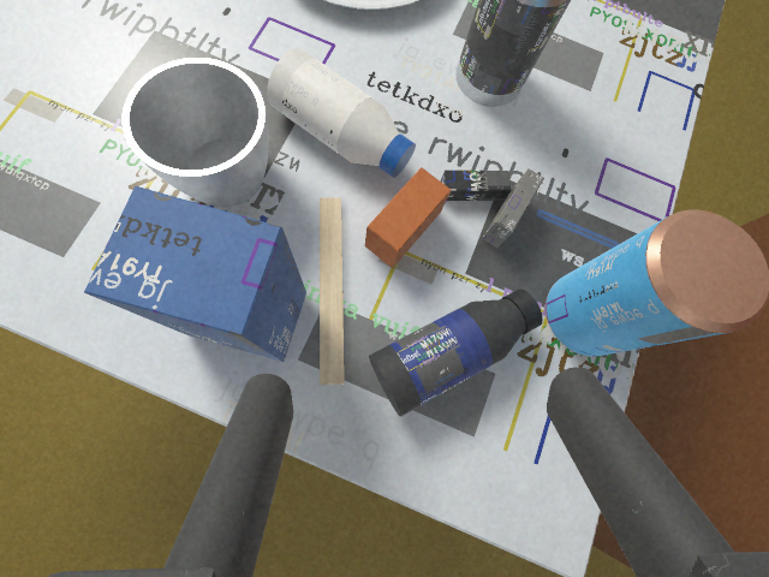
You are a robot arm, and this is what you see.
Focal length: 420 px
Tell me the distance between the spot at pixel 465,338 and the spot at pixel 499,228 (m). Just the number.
0.092
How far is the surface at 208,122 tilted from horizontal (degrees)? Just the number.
75
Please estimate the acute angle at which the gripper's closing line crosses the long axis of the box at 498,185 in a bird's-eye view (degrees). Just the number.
1
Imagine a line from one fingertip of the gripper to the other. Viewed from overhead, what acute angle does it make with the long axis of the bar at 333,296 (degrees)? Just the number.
89
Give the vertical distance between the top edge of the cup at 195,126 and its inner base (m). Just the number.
0.065
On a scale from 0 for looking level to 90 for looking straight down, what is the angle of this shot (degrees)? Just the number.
74
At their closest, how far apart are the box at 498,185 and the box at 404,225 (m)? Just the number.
0.009
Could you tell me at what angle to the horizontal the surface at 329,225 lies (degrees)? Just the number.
0
